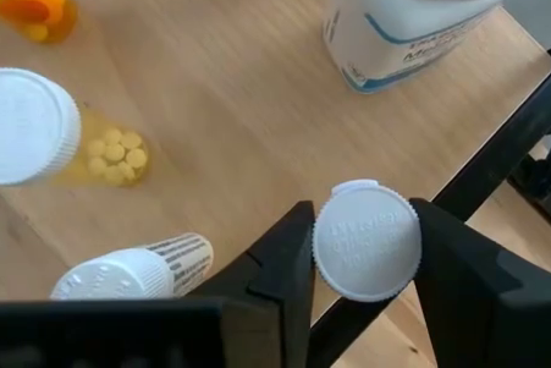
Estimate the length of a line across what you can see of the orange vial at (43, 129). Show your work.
Actual span ≈ 2.3 cm
Opposite edges: (43, 178), (44, 78)
Span in the image = √((44 − 43)² + (178 − 78)²) = 100 px
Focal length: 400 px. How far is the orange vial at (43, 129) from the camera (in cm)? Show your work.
Depth = focal length × actual span ÷ span in the image = 400 × 2.3 ÷ 100 = 9.2 cm
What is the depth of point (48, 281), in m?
0.271
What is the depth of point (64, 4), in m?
0.144
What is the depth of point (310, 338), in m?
0.116
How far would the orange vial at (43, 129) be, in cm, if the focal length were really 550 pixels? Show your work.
Depth = focal length × actual span ÷ span in the image = 550 × 2.3 ÷ 100 = 12.7 cm
